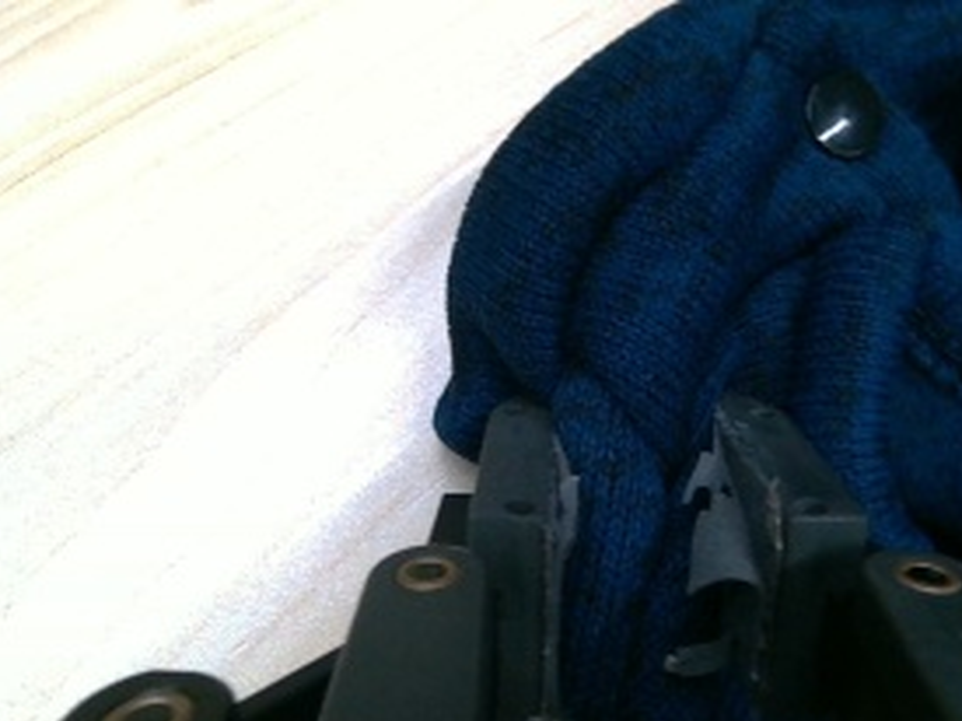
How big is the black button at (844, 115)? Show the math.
Physical size ≈ 1.2 cm
Edge pixels: (825, 77), (863, 152)
Size in the image = √((863 - 825)² + (152 - 77)²) = 84 px
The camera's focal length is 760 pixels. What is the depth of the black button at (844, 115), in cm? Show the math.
Distance from the camera = focal length × physical size / size in the image = 760 × 1.2 / 84 = 10.9 cm
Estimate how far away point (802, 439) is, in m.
0.08
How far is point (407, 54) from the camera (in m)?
0.14
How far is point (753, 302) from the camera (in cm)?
9.7
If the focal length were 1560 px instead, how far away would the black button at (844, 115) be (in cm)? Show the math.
Distance from the camera = focal length × physical size / size in the image = 1560 × 1.2 / 84 = 22.3 cm
